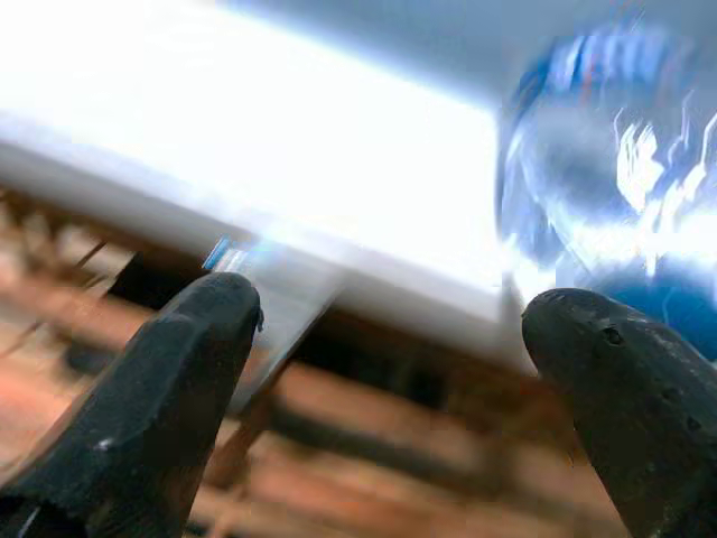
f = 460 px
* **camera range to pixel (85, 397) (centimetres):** 6
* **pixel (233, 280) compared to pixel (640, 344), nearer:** pixel (640, 344)
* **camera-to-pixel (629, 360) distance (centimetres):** 7
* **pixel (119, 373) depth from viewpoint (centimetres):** 6
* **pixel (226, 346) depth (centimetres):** 8
